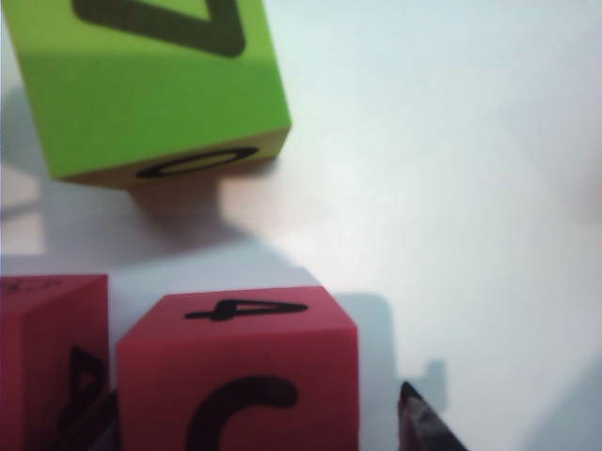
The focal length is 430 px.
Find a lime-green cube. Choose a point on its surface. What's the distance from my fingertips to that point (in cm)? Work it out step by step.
Where the fingertips would meet: pixel (267, 397), depth ≈ 9.5 cm
Lime-green cube: pixel (149, 89), depth ≈ 8.5 cm
Forward = object depth - fingertip depth = 8.5 - 9.5 = -1.0 cm
Right of the fingertips ≈ -2.2 cm
Down from the fingertips ≈ -6.5 cm
Straight-line distance = √(forward² + right² + down²) = √((-1.0)² + (-2.2)² + (-6.5)²) = 6.9 cm
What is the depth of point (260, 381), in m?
0.091
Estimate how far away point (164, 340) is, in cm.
8.7
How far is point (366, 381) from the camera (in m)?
0.146
